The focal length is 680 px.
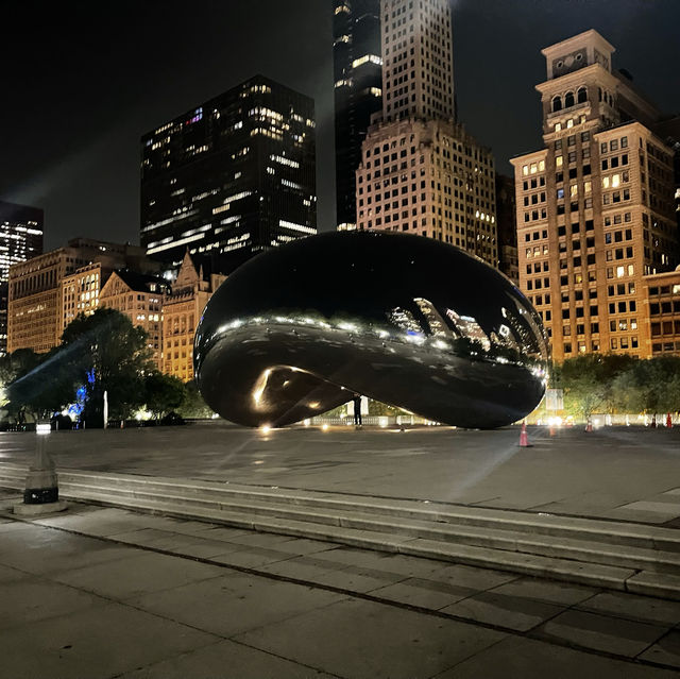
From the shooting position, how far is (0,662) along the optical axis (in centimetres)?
476

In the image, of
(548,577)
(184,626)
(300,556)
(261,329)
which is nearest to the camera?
(184,626)

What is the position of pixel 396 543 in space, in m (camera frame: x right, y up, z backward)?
(0.65, -2.34, -7.81)

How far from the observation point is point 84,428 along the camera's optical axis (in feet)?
185

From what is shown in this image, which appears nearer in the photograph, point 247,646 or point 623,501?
point 247,646

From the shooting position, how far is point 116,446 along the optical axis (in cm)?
2536

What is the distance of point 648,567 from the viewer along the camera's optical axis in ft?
21.0

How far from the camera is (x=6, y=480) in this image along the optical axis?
1606cm

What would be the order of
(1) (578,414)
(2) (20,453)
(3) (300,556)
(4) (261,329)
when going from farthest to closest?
(1) (578,414), (2) (20,453), (4) (261,329), (3) (300,556)

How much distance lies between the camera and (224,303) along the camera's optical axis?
16.5 m

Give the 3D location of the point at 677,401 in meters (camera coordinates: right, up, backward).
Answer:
(27.35, -5.00, -55.22)

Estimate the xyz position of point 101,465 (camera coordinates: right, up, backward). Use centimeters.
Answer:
(-582, -308, -1661)

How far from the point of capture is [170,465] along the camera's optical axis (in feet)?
52.6

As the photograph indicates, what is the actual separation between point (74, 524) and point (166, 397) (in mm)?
67685

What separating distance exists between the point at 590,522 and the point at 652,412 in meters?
54.3

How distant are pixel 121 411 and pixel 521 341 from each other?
56.9 meters

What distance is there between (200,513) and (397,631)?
5.80m

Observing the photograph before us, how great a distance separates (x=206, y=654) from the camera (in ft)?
15.9

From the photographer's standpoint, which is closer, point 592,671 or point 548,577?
point 592,671

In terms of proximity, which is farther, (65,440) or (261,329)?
(65,440)

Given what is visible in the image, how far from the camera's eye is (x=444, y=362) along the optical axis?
14.7 meters

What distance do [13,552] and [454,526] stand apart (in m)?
5.40

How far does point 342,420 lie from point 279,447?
35201 millimetres
